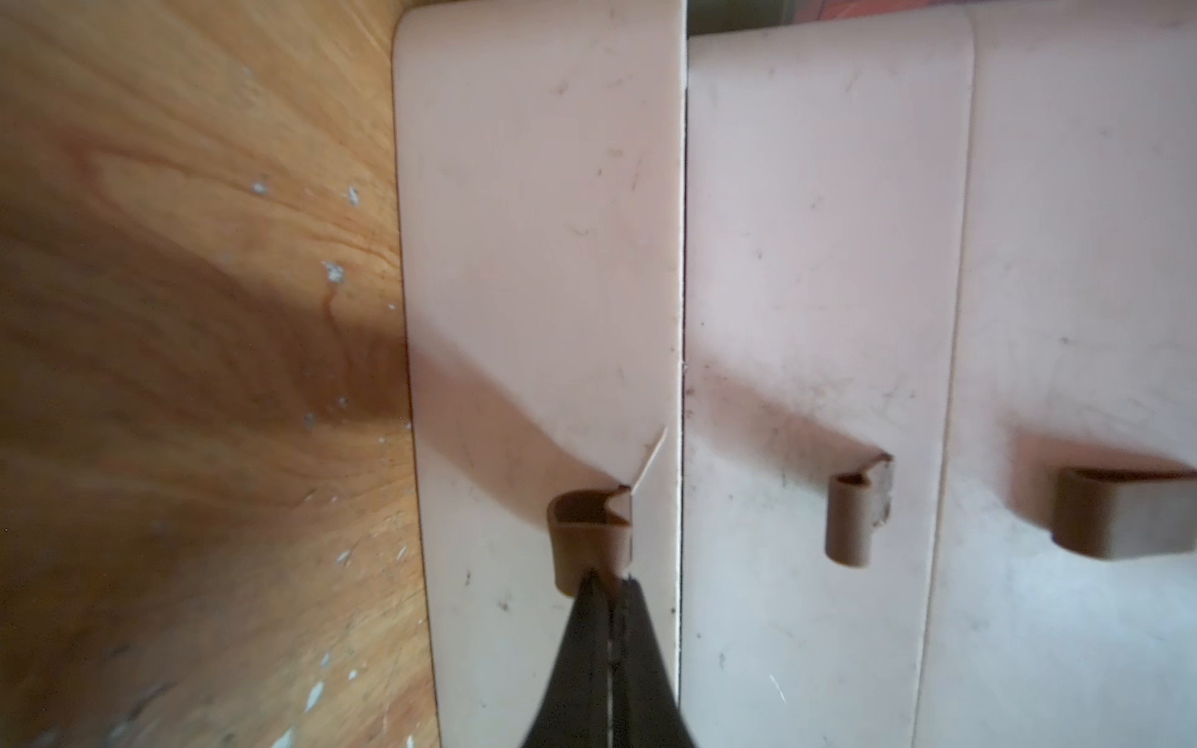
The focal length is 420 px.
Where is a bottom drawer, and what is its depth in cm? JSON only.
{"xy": [538, 259], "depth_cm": 10.5}
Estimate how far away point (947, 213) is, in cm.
9.6
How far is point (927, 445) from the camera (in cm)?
10.3
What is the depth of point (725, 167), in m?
0.104
